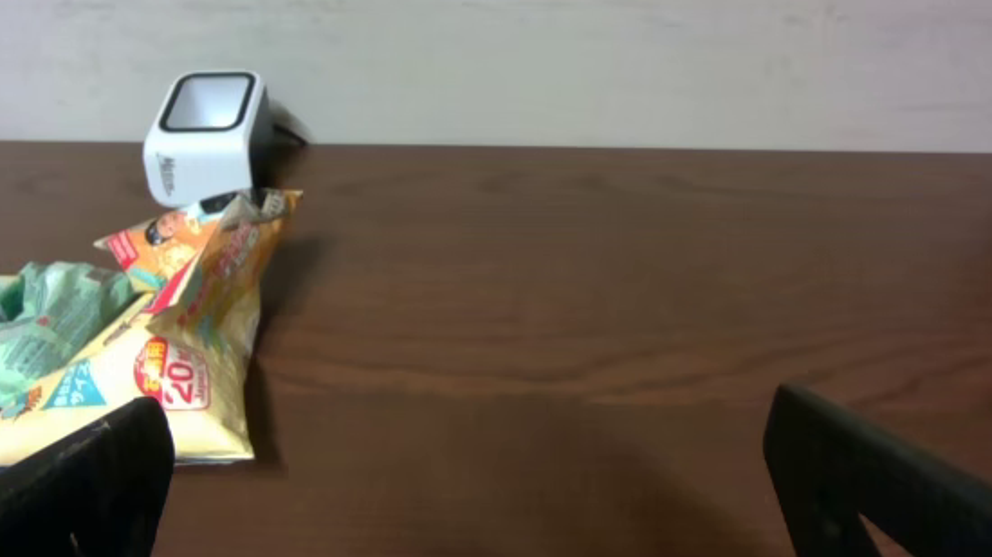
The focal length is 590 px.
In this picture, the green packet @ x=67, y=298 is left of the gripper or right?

Left

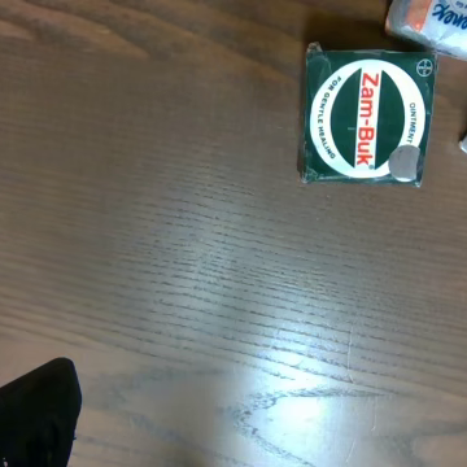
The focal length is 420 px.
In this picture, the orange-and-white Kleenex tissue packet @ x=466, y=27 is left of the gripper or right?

Right

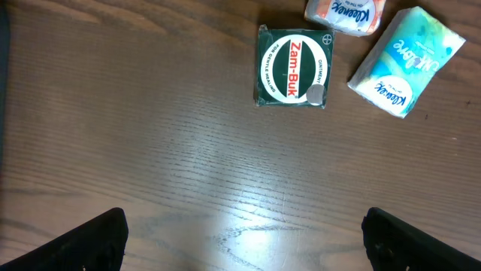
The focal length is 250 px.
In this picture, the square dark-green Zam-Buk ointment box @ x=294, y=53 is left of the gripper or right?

Right

